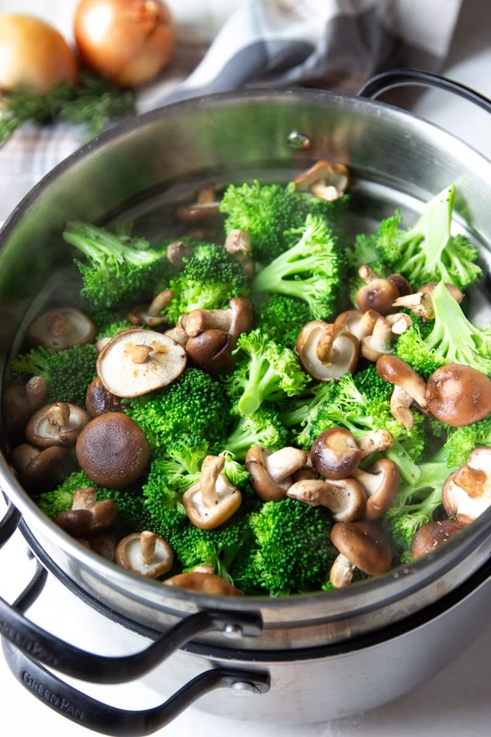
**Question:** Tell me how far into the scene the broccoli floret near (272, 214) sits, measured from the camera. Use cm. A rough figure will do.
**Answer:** I'd estimate 58 centimetres.

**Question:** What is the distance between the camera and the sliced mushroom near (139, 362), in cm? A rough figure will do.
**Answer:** Approximately 53 centimetres.

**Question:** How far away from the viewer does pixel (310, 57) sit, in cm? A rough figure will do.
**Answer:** 74 centimetres, roughly.

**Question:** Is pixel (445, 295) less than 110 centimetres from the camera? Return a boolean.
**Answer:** true

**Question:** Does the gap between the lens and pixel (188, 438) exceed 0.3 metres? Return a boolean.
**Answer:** true

